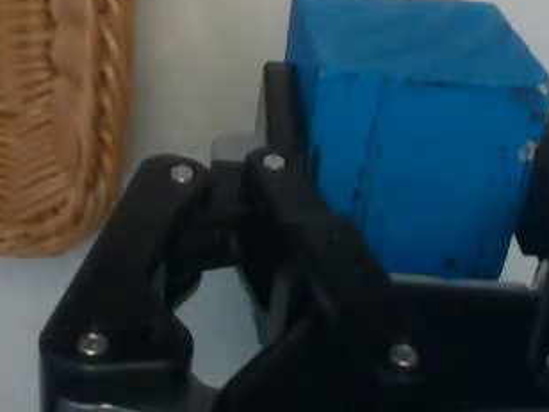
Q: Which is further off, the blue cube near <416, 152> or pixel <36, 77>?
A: Pixel <36, 77>.
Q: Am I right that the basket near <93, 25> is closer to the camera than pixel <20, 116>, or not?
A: Yes.
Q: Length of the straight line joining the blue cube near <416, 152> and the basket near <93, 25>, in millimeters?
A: 168 mm.
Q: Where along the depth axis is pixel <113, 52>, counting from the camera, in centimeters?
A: 35.1 cm.
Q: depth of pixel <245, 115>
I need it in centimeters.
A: 41.8 cm.
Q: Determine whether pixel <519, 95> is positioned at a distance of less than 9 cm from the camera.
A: No.
